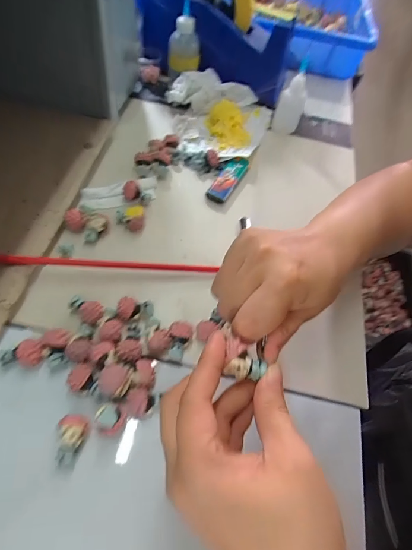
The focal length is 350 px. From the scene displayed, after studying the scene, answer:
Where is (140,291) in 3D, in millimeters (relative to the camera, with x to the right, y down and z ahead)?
(-59, 15, 315)

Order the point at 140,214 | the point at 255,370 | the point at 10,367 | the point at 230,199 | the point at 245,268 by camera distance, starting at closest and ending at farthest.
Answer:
1. the point at 255,370
2. the point at 245,268
3. the point at 10,367
4. the point at 140,214
5. the point at 230,199

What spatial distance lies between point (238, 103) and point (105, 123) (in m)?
0.180

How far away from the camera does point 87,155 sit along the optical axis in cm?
37.8

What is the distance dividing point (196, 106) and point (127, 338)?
0.328m

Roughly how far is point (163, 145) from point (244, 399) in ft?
1.021

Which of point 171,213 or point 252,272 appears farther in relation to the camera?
point 171,213

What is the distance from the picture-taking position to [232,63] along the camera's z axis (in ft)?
1.521

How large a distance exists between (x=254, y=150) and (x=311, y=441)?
314mm

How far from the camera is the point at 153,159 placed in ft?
1.270

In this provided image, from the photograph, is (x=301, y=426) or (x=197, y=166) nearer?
(x=301, y=426)

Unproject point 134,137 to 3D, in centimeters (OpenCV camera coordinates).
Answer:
(-8.7, -16.7, 42.5)

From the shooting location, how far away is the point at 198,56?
450 millimetres

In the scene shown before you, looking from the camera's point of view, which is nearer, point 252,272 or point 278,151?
point 252,272

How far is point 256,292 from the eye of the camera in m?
0.199

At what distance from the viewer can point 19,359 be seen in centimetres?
25.1

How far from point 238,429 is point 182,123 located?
369 millimetres

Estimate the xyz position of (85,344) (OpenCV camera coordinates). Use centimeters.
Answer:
(-9.0, 5.2, 26.0)

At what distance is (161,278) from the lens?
32.1cm

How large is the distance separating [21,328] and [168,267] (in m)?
0.129

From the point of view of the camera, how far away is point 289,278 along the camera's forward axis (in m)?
0.195

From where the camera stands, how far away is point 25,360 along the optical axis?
9.91 inches

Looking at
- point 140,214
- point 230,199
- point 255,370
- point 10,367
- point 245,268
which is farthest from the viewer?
point 230,199
